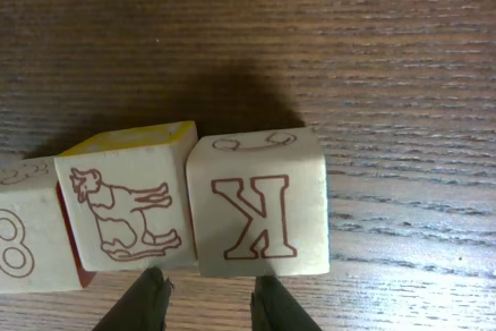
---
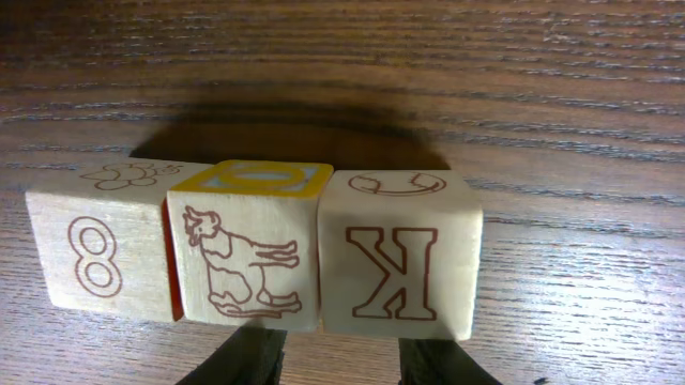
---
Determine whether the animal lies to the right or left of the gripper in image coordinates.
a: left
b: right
a
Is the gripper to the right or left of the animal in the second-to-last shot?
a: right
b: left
a
